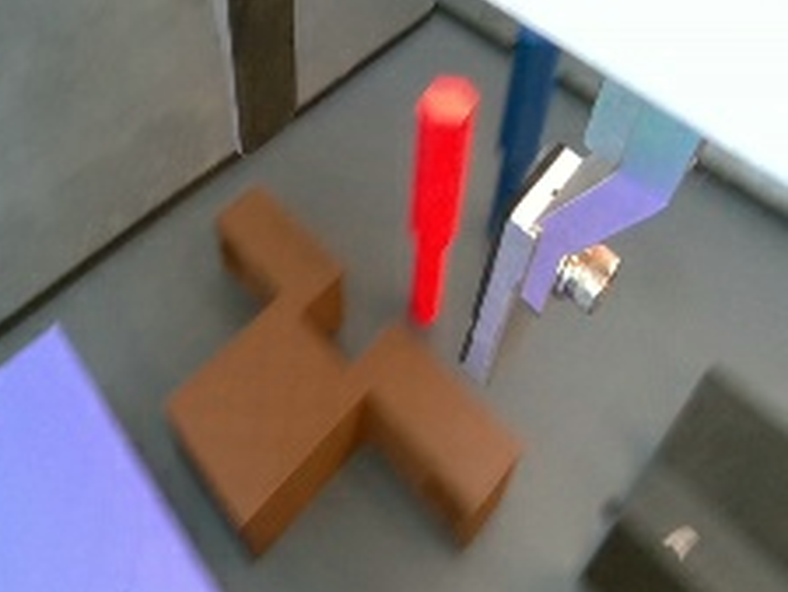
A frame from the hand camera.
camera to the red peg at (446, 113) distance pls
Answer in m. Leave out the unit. 0.22
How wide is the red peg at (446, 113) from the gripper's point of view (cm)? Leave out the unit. 2
